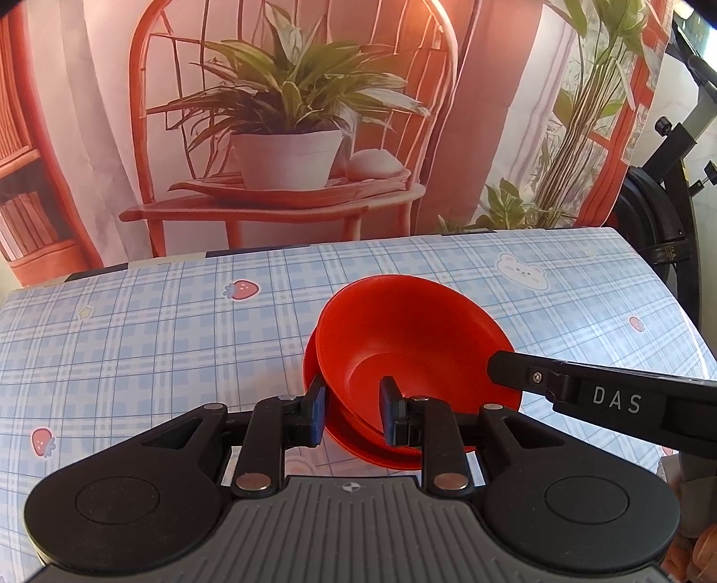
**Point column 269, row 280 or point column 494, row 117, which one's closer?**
point column 269, row 280

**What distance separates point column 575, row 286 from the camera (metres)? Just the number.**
0.320

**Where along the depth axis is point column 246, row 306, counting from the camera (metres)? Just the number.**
0.256

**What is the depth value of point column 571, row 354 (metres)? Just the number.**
0.259

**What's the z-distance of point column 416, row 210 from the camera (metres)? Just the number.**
0.505

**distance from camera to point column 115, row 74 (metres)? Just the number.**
0.221

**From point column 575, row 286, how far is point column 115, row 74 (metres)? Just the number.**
0.558

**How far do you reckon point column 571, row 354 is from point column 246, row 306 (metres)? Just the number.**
0.287

